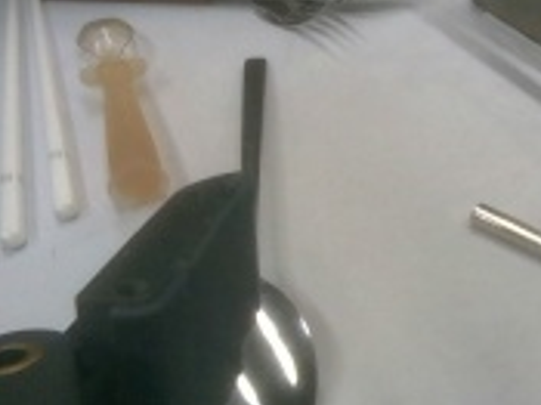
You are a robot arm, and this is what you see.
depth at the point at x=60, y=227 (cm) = 26.6
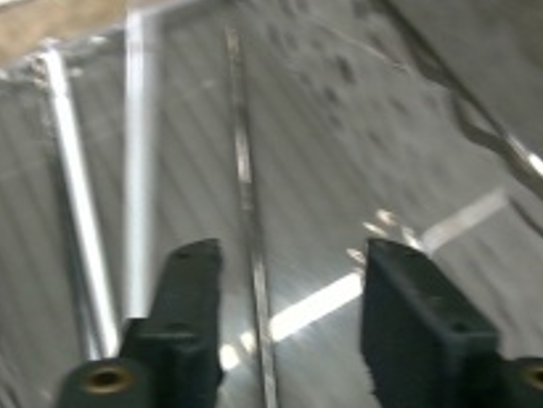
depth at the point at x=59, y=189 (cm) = 22.1
